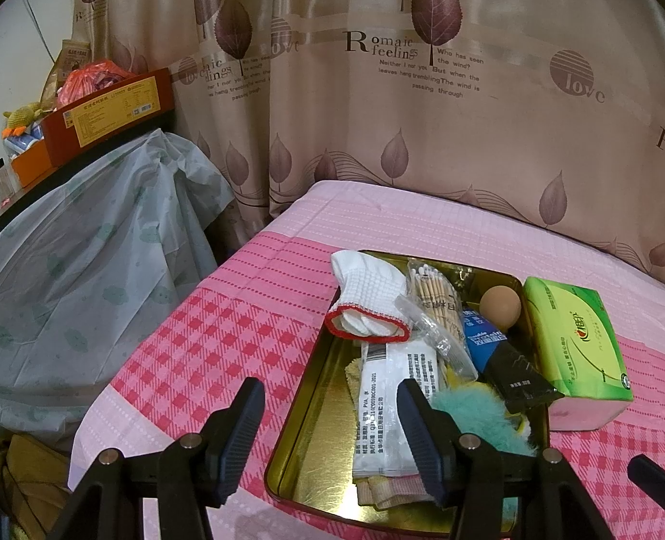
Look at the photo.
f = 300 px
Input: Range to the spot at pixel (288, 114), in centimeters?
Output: 44.8 cm.
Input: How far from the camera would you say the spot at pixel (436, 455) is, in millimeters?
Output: 67 mm.
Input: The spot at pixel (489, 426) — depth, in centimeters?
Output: 12.8 cm.
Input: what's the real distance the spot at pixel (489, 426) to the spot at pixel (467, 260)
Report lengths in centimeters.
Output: 26.3 cm.
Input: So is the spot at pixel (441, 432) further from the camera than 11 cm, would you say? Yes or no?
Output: No.
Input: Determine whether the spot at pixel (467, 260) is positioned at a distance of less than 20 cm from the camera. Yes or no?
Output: No.
